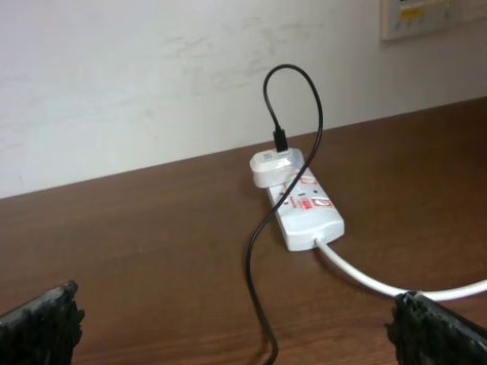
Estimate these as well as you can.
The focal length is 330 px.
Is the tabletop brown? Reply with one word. Yes
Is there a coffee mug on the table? No, there isn't one.
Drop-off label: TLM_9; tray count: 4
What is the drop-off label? The drop-off label is TLM_9.
how much further forward from the gripper tips to the point near (271, 163)
Answer in centimetres. No need to be exact. 32 cm
In this wrist-cam shot, is the point near (271, 163) right of the fingers? yep
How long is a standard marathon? A standard marathon is about 42.195 kilometres long.
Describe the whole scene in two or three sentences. A white power strip with a plug-in charger lies on a brown wooden surface in front of a pale wall, with a black cable looping up from the charger and a white cord running off to the right. Part of a wall panel shows at the upper right, and dark gripper fingers appear at the lower left and right corners.
